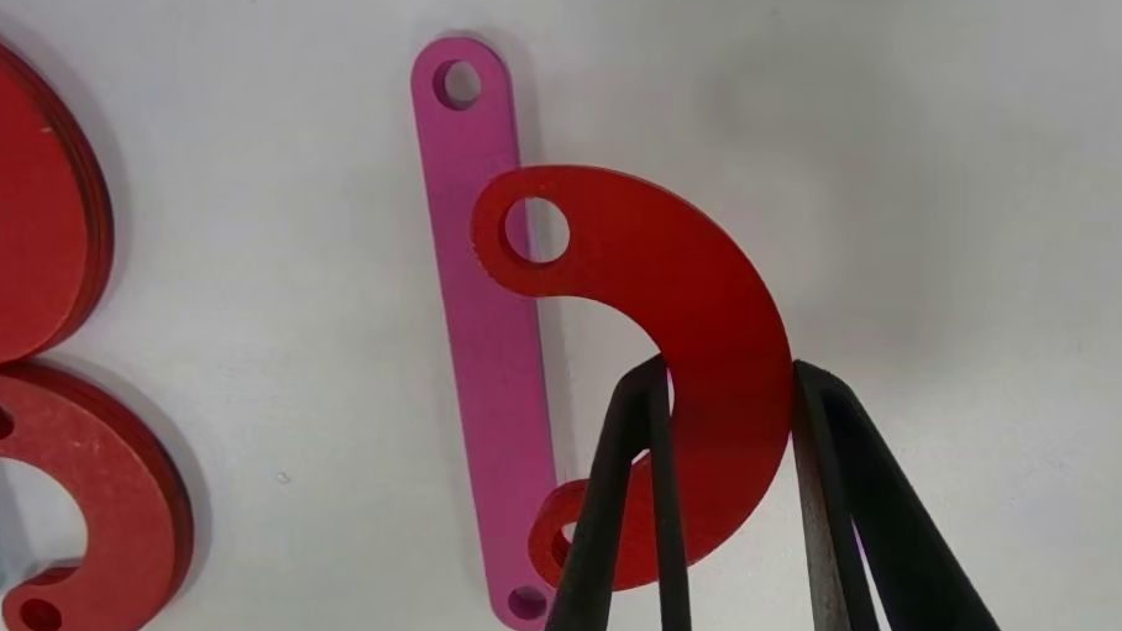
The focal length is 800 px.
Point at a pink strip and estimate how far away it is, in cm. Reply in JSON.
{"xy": [487, 305], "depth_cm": 16.7}
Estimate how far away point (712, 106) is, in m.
0.158
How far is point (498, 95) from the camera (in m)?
0.153
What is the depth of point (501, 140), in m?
0.156
